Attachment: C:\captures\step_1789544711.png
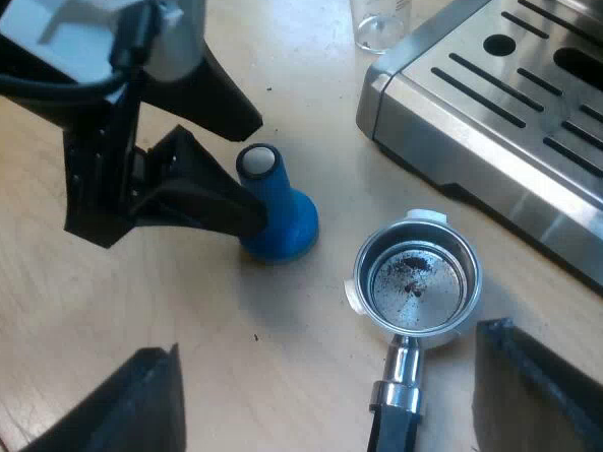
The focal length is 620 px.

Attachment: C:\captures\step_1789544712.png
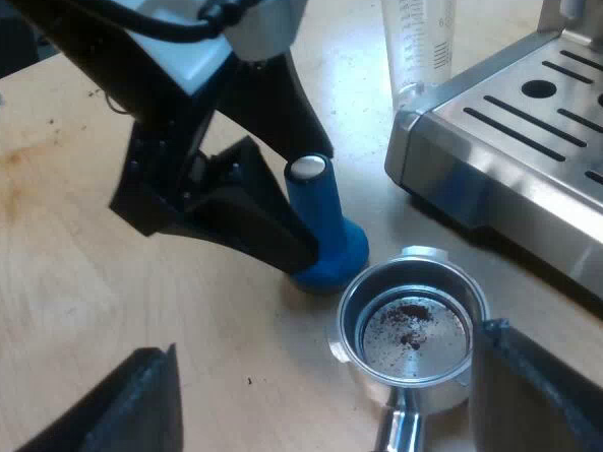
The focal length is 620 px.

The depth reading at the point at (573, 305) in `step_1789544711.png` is 33.8 centimetres.
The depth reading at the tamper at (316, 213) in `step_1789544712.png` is 31.4 centimetres.
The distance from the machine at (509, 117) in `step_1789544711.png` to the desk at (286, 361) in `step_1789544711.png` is 18.3 centimetres.
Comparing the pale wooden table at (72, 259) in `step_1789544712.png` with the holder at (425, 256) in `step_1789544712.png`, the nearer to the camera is the holder.
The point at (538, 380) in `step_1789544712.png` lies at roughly 9.0 centimetres from the camera.
